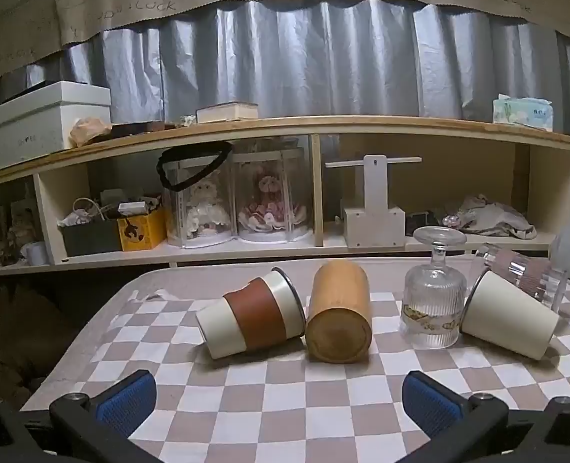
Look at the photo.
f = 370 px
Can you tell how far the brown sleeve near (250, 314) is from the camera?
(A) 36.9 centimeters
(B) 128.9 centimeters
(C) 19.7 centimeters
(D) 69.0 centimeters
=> (A)
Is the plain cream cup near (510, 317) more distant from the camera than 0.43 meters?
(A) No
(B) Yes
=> (A)
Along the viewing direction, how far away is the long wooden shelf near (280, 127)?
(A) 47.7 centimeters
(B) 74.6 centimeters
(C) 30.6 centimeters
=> (B)
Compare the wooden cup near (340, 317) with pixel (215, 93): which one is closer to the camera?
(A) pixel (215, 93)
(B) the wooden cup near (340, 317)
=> (B)
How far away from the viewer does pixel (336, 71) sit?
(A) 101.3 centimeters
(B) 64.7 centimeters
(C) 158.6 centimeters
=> (A)
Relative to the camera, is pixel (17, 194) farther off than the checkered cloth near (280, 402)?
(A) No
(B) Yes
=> (B)
